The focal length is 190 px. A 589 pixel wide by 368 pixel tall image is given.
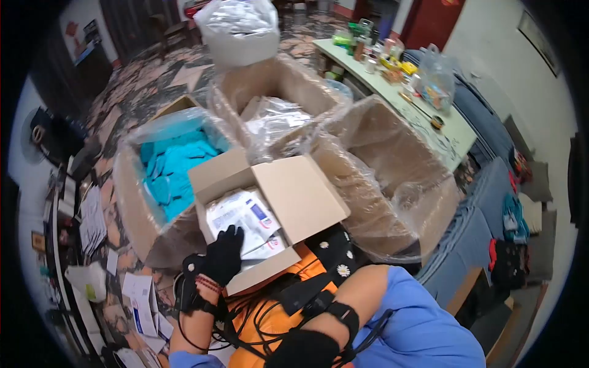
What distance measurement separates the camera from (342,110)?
698mm

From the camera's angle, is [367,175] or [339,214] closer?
[339,214]

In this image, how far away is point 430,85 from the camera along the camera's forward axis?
900mm

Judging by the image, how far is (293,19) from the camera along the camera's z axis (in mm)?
1981

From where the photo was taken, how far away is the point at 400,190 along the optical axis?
0.89 m

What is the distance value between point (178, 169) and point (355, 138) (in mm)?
901

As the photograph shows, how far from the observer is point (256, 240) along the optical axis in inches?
19.28

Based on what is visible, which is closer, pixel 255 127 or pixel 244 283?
pixel 244 283

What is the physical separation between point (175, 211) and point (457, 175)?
2.02 meters

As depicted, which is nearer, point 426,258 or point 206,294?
point 206,294

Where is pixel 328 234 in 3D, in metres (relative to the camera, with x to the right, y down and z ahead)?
(0.099, 0.162, 0.549)

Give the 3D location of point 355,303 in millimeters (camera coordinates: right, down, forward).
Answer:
(70, 145, 179)

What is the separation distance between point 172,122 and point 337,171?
2.381 ft

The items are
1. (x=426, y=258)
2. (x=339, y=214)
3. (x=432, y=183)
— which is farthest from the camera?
(x=432, y=183)

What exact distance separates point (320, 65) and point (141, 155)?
140.6 centimetres

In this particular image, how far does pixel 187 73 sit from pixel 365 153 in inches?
78.57

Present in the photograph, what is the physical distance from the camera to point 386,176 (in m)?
0.96

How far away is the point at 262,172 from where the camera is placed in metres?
0.54

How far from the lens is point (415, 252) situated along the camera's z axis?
55.3cm

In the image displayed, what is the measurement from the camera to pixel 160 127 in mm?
679

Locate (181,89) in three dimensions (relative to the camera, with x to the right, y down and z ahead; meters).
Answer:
(-1.176, -0.931, 1.512)

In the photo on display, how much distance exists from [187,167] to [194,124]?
0.619 ft

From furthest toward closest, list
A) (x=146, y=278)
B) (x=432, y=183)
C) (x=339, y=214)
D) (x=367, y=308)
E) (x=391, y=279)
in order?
(x=146, y=278)
(x=432, y=183)
(x=339, y=214)
(x=391, y=279)
(x=367, y=308)
